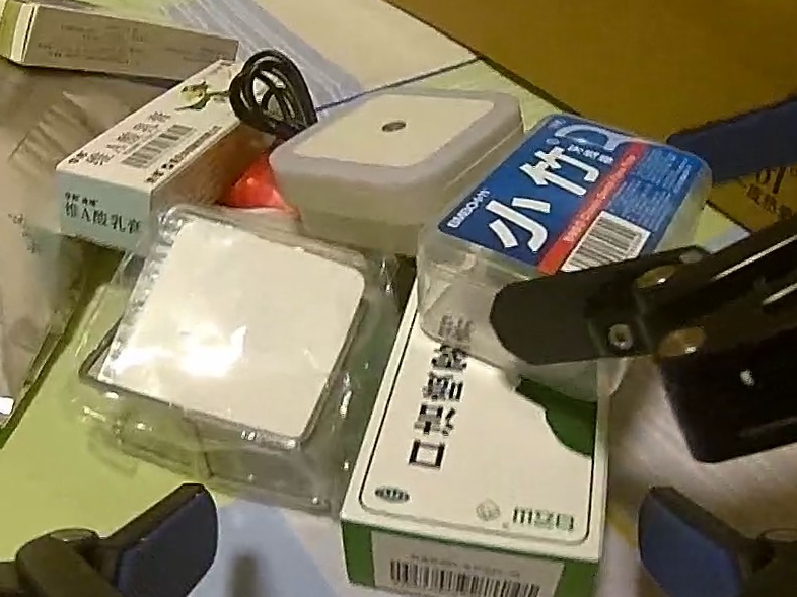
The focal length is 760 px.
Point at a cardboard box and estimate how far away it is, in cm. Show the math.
Location: (444, 517)
Edges: (367, 434), (606, 508)
Size in pixels = sqrt((606 - 367)^2 + (508 - 434)^2) = 250 px
Real size ≈ 5.4 cm
Depth = focal length * real size / size in pixels = 760 * 5.4 / 250 = 16.4 cm
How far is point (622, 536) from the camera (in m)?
0.182
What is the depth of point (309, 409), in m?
0.175
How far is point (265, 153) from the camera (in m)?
0.275
